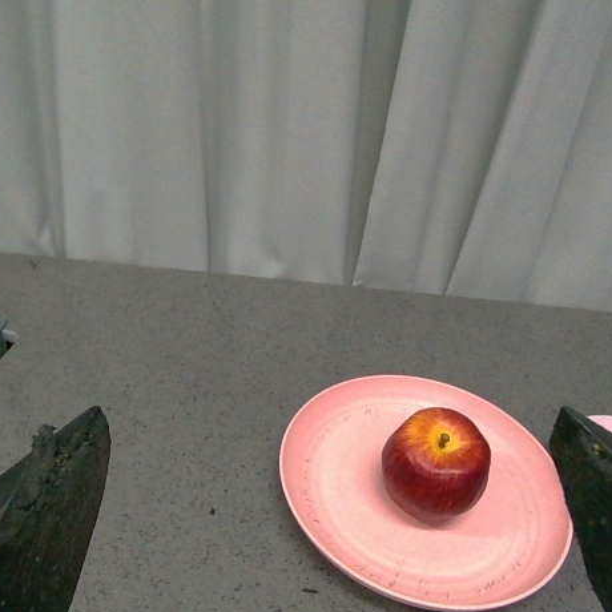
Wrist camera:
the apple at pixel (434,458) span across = 3.2 inches
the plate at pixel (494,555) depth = 15.4 inches
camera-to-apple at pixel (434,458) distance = 14.9 inches
